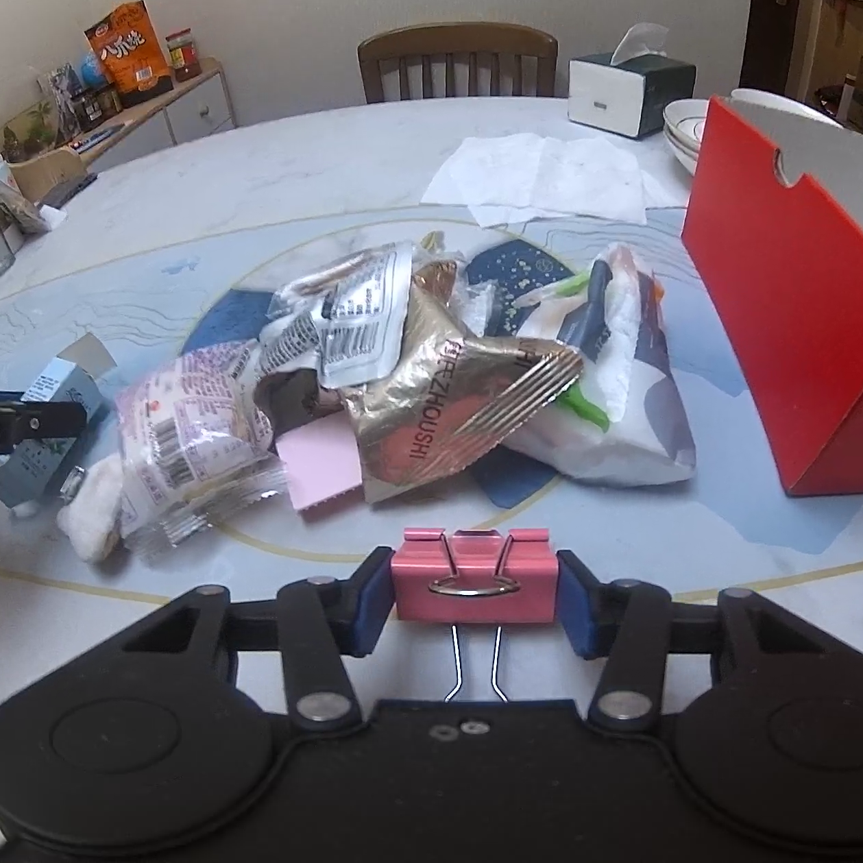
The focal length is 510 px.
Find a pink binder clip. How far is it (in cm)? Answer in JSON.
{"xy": [472, 577], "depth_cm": 13.3}
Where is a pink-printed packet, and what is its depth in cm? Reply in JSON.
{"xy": [177, 424], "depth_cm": 17.2}
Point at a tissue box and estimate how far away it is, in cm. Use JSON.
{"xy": [633, 86], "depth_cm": 38.2}
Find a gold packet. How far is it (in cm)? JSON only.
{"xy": [461, 399], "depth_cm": 17.4}
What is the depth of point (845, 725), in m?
0.044
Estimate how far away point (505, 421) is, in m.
0.176
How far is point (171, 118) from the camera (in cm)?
74.1
